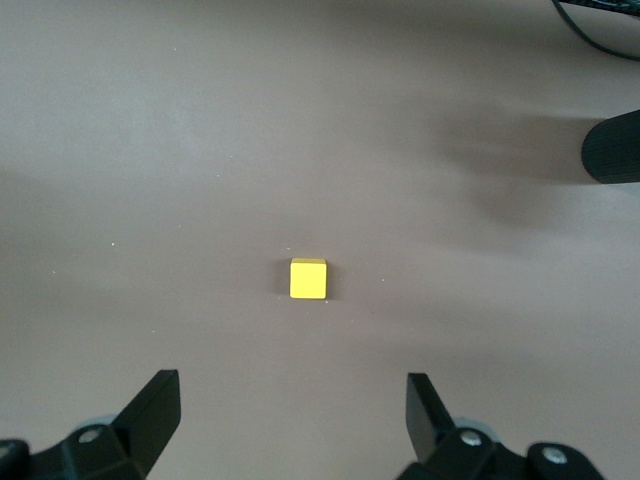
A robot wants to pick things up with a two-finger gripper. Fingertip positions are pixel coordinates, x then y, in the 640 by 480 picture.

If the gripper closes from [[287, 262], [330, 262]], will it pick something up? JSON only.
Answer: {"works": true}

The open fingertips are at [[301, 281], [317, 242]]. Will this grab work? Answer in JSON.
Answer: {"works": false, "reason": "finger_hits_object"}

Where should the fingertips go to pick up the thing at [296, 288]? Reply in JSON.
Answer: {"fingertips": [[286, 276], [332, 276]]}

